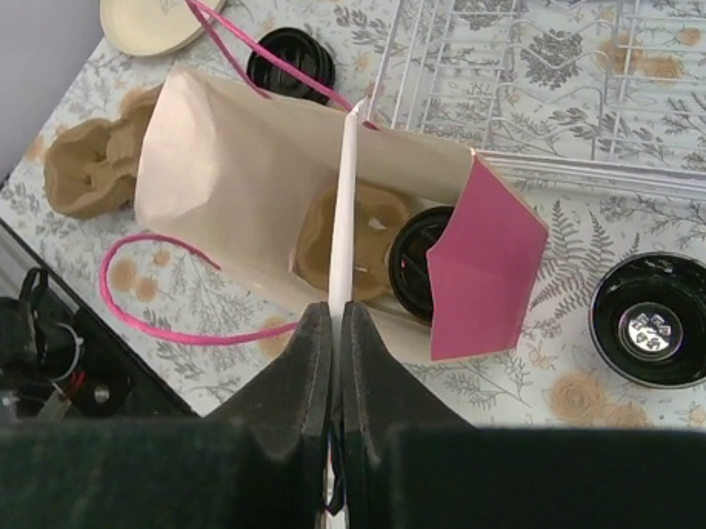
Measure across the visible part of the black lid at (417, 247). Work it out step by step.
True span ≈ 7.6 cm
Opposite edges: (406, 309), (425, 211)
Apparent span = √((425 - 406)² + (309 - 211)²) = 100 px
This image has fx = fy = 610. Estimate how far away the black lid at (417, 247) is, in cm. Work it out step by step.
Depth = focal length · true span / apparent span = 610 · 7.6 / 100 = 46.4 cm
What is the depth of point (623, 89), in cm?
54.5
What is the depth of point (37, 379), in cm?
63.2
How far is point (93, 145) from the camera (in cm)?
70.1
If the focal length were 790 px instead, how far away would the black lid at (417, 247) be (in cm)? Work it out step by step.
Depth = focal length · true span / apparent span = 790 · 7.6 / 100 = 60.0 cm
